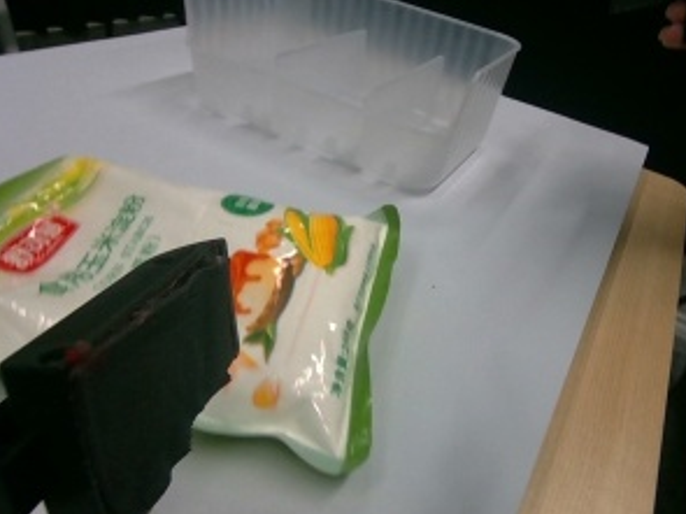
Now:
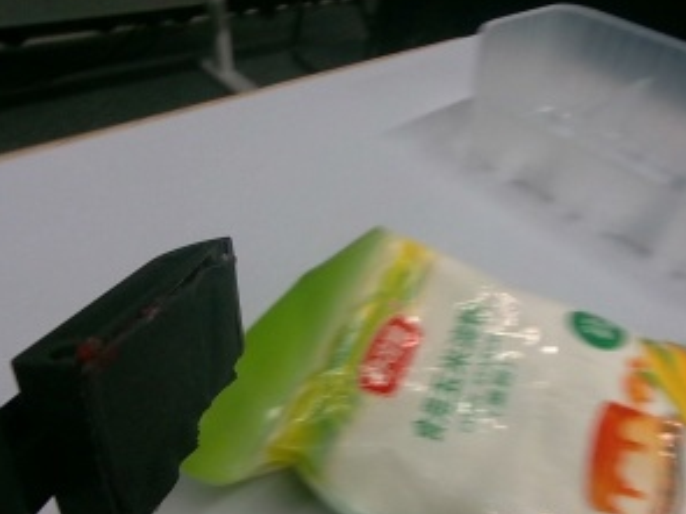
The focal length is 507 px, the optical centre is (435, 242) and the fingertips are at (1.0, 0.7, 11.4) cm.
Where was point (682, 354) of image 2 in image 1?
[323, 216]
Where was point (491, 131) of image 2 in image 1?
[212, 78]
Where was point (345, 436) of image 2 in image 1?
out of view
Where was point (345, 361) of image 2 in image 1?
out of view
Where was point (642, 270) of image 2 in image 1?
[350, 183]
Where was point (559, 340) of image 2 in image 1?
[208, 215]
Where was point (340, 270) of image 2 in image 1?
[3, 187]
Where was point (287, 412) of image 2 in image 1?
out of view
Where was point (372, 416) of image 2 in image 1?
out of view
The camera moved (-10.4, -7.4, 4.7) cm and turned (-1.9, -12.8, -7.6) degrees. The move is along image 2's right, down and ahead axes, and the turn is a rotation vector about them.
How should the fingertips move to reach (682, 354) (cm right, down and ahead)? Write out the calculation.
Same point in image 1: (323, 216)
Lens distortion: small
Corrected for the turn = (323, 216) rotated by (1.9, 12.8, 7.6) degrees = (443, 193)
Disparity in x = 443 - 682 = -239 px
Pixels from centre = 443 - 435 = 8 px
Depth = (focal length * move right - pixels from centre * move ahead) / disparity = (507 * (-10.4) - 8 * 4.7) / (-239) = (-5272.8 - 37.6) / (-239) = -5310.4 / (-239) = 22.2 cm
Right of the camera = (x - centre x) * depth / focal length = (682 - 435) * 22.2 / 507 = 10.8 cm
Down from the camera = (y - centre y) * depth / focal length = (354 - 242) * 22.2 / 507 = 4.9 cm
From the fingertips = (right, down, depth) - fingertips = (10.8, 4.9, 22.2) - (1.0, 0.7, 11.4) = (9.8, 4.2, 10.8) cm
Between the fingers? no
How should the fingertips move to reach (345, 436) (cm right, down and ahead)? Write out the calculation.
Same point in image 1: out of view, so can't triangulate
Depth ~ 17.8 cm
Right of the camera = (x - centre x) * depth / focal length = (345 - 435) * 17.8 / 507 = -3.2 cm
Down from the camera = (y - centre y) * depth / focal length = (436 - 242) * 17.8 / 507 = 6.8 cm
From the fingertips = (right, down, depth) - fingertips = (-3.2, 6.8, 17.8) - (1.0, 0.7, 11.4) = (-4.2, 6.1, 6.4) cm
Between the fingers? no
